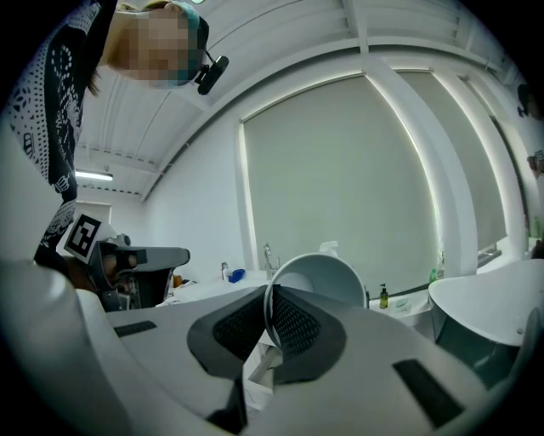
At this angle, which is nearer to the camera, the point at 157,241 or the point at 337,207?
the point at 337,207

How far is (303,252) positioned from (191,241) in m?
1.331

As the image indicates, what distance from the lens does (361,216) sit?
2.667 ft

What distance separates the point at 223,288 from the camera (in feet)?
2.673

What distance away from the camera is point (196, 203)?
4.635 ft

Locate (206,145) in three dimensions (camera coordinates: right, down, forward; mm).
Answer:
(-863, -1008, 1429)

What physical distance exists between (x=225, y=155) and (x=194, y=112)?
1.054 meters

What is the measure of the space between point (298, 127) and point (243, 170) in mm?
702

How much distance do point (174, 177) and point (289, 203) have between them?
2.105 m

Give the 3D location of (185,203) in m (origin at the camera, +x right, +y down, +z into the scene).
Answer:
(-1.195, -0.245, 1.554)

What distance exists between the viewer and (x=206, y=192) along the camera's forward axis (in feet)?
4.343

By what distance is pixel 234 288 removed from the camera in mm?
817

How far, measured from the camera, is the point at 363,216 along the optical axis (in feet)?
2.647

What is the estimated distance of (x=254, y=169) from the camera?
1.251 meters

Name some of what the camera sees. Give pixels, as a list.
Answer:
- cup (327,277)

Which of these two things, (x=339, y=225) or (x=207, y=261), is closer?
(x=339, y=225)

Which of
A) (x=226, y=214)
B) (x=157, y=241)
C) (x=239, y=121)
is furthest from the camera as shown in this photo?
(x=157, y=241)

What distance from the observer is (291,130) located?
1082 mm
